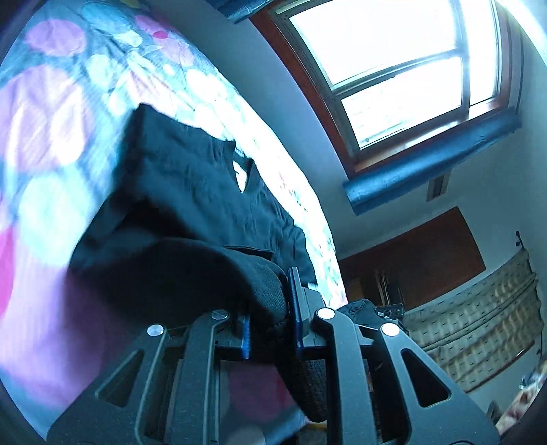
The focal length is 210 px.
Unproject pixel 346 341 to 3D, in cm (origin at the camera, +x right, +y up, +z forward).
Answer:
(2.6, -4.1, 6.0)

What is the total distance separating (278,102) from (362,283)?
6.364 ft

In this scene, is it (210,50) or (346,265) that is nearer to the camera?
(210,50)

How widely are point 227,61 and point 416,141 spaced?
131.3 cm

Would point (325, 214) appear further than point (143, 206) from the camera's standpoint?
Yes

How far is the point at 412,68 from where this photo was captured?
2.589ft

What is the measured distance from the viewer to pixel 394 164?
4.032ft

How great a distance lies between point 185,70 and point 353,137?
3.418 feet

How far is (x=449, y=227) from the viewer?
1.820 metres

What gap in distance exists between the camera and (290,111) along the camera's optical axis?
869 millimetres

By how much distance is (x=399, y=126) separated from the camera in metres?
1.195

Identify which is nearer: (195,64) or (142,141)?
(142,141)

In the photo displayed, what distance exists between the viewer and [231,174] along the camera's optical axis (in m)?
0.395

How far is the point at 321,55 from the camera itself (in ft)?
2.502

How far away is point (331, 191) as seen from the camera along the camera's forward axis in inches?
54.82

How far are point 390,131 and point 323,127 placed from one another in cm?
65.0

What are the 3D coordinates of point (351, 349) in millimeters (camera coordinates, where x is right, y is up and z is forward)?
(26, -42, 56)

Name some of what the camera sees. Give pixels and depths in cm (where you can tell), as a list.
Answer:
- floral quilted bed (51, 120)
- black knit garment (191, 191): 26.9 cm
